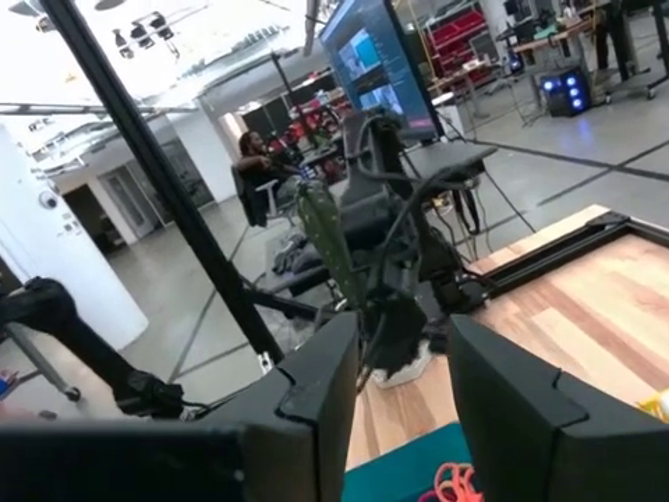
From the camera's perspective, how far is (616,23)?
4.41 meters

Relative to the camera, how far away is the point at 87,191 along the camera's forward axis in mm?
5610

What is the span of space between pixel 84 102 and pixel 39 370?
2.30m

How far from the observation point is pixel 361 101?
1.56 m

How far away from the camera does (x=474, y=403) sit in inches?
3.32

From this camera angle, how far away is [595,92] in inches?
188.24

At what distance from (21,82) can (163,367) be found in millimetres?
2587

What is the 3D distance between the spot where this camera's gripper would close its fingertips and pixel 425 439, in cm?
49.4

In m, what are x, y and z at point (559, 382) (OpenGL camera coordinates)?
(0.035, -0.020, -0.067)

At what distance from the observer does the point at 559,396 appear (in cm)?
6.3

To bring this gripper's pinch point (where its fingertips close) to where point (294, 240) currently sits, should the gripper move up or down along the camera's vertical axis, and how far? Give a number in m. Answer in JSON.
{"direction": "up", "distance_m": 0.055}

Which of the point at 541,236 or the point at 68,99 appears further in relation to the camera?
the point at 68,99

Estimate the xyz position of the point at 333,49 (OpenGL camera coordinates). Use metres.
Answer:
(-0.001, 0.689, -1.552)

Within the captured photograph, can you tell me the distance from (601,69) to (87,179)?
19.780 feet

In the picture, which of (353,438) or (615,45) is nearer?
(353,438)

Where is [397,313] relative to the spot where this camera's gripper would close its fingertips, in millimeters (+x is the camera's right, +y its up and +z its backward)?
(51, -47, -370)

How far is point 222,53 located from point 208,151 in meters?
1.13

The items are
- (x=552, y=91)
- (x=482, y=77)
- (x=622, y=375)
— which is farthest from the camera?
(x=482, y=77)

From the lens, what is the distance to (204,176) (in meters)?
5.67

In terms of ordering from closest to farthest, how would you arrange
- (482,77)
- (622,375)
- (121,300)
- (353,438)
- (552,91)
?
(622,375) → (353,438) → (121,300) → (552,91) → (482,77)

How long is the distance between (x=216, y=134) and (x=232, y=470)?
5.79 metres

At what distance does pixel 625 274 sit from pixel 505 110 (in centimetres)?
592.9

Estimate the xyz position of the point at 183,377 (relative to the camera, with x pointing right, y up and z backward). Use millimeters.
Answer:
(-1109, -930, -3391)

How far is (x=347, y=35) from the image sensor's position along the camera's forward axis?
1.36 meters

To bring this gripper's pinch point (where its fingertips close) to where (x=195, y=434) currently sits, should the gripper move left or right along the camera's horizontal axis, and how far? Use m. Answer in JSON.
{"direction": "left", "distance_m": 0.028}

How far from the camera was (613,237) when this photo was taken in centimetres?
85.1
